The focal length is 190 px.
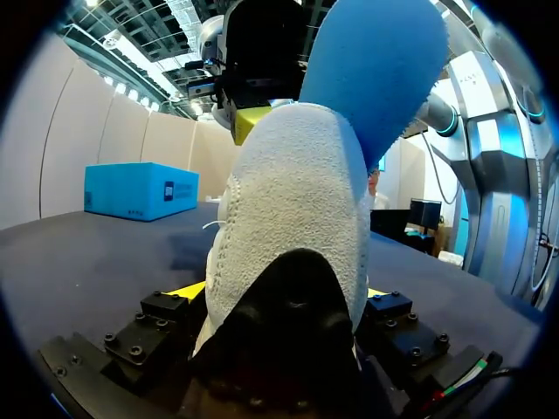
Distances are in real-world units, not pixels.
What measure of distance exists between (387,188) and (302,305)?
2476 millimetres

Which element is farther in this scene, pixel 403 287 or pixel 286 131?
pixel 403 287

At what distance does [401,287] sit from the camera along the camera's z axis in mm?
175

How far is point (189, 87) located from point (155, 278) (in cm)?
17.8

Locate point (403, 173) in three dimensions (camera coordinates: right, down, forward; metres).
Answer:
(1.754, -0.564, 2.097)

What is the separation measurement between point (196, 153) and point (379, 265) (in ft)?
9.348

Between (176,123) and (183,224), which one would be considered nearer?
(183,224)

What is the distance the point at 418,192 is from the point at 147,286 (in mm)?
3107

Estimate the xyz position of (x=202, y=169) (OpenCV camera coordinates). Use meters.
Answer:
(-1.116, -0.648, 2.513)

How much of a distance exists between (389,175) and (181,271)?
249.1 centimetres

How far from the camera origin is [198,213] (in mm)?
577

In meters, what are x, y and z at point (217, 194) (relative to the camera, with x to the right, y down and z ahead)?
(-0.840, -0.273, 2.485)

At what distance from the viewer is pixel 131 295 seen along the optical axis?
10.9 cm

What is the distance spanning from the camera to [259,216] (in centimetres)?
5.9

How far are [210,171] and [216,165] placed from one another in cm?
12.9

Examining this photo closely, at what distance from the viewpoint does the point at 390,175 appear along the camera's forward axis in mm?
2054

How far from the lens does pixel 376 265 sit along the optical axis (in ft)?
0.819

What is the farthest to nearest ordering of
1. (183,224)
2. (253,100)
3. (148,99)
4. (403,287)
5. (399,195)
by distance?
1. (148,99)
2. (399,195)
3. (183,224)
4. (403,287)
5. (253,100)

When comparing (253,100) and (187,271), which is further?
(187,271)

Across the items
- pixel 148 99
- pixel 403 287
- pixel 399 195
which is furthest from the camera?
pixel 148 99

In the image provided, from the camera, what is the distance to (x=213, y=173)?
2481mm

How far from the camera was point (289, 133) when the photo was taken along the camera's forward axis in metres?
0.063

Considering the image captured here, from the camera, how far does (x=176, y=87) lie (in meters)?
3.825
